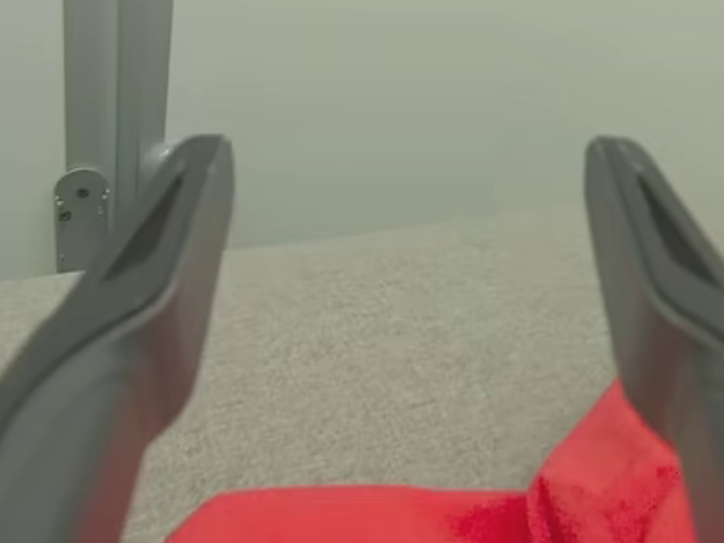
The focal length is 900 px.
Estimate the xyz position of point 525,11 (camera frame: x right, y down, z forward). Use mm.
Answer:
(132, -207, 686)

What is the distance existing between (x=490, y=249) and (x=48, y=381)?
32.1cm

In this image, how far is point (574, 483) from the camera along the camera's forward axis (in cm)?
24.2

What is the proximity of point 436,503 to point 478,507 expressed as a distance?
0.038ft

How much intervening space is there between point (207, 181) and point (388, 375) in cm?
21.9

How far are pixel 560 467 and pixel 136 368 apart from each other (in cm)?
18.7

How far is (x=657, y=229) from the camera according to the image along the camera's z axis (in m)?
0.09

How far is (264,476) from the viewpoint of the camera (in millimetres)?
265

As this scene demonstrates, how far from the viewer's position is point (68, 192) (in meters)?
0.63

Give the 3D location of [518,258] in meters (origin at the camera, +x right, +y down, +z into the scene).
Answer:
(0.067, -0.006, 0.384)

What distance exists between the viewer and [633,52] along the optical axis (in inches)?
29.72

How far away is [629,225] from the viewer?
3.56 inches

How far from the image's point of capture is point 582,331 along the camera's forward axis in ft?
1.13

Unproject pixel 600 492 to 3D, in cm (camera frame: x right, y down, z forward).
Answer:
(6.1, 5.5, 23.8)

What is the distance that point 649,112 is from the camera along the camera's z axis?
31.91 inches

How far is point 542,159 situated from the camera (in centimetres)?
79.8
